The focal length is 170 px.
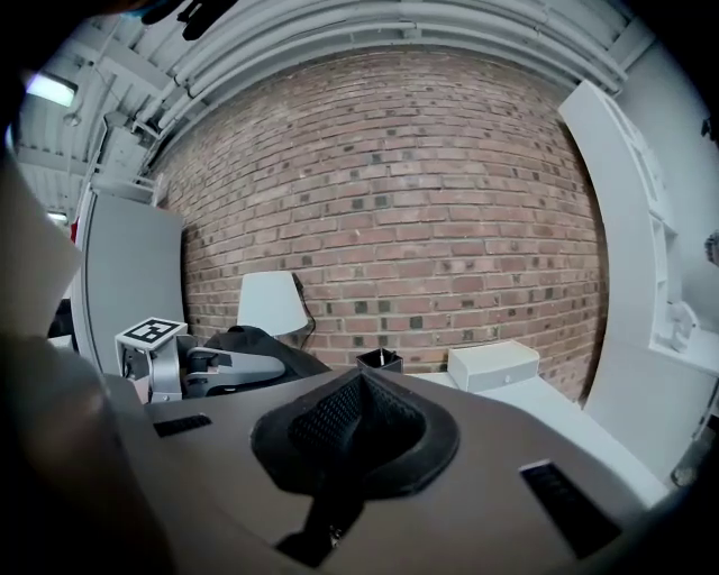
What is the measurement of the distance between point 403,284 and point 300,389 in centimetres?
49.1

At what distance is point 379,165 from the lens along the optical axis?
1.727ft

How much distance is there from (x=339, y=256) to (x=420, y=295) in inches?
11.70

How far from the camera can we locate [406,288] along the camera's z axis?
1.749 ft

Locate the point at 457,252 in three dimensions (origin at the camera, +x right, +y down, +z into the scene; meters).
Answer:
(0.314, -0.108, 0.498)

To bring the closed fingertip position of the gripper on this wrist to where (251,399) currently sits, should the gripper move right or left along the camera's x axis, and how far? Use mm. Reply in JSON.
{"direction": "left", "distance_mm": 42}

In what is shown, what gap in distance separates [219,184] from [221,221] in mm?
233

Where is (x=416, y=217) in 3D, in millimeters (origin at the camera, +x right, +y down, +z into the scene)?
(181, -223, 516)

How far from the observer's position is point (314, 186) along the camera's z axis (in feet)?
1.87

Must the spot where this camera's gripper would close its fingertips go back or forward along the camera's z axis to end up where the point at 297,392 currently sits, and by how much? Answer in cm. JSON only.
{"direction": "back", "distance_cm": 3.5}

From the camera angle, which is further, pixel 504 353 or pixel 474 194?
pixel 474 194

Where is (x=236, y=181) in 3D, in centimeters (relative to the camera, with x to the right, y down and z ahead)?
(-60.3, -50.8, 63.8)

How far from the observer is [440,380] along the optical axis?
45.6cm

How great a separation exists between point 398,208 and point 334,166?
294 millimetres

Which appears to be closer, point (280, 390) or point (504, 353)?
point (280, 390)

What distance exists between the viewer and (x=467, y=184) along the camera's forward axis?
47.7cm

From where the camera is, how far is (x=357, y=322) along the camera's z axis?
56.6 centimetres

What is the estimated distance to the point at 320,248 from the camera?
0.58 m

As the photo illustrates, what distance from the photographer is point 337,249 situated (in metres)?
0.57

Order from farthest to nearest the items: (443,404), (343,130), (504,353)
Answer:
(343,130), (504,353), (443,404)

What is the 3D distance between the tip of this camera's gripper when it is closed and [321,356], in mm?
550

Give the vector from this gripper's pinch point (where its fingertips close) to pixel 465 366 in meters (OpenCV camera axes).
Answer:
(0.284, 0.161, 0.274)

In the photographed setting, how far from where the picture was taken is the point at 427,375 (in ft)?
1.62

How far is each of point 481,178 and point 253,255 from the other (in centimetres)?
92.3

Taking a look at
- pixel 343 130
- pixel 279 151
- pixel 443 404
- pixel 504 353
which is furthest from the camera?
pixel 279 151

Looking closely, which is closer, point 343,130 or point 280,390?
point 280,390

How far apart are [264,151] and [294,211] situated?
1.325 feet
